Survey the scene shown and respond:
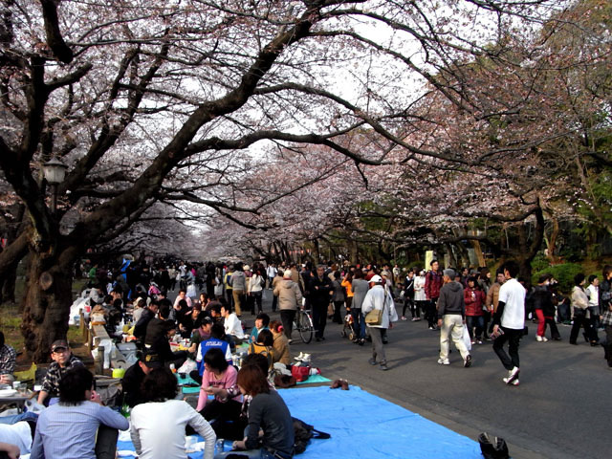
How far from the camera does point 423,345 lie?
12836 millimetres

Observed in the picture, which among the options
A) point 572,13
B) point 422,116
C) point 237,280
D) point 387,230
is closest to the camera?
point 572,13

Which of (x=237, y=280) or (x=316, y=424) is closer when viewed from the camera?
(x=316, y=424)

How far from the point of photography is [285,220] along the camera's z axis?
28.1 meters

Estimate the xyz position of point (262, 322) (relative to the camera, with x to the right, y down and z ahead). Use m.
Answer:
(-0.72, 1.55, 9.16)

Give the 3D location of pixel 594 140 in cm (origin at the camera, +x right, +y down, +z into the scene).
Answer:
(1130, -350, 2162)

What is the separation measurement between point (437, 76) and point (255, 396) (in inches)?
279

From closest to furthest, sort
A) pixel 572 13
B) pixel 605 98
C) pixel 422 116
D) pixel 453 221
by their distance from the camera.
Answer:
pixel 572 13
pixel 422 116
pixel 605 98
pixel 453 221

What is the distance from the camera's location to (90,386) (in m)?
4.18

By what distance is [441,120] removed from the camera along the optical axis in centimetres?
1085

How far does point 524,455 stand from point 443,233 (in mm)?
23218

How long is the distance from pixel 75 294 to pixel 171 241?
22318mm

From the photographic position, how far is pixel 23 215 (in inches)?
711

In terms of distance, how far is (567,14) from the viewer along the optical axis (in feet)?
27.9

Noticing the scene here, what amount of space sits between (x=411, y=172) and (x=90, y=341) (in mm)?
16077

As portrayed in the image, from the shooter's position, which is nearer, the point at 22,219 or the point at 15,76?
the point at 15,76

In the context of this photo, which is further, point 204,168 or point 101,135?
point 204,168

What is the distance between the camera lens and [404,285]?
72.3 feet

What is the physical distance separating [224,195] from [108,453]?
735 inches

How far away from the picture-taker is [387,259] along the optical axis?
32.4 metres

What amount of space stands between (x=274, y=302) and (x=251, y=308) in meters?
0.95

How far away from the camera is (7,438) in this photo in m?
4.42

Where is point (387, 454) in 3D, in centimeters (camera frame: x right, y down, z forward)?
(85, 235, 577)
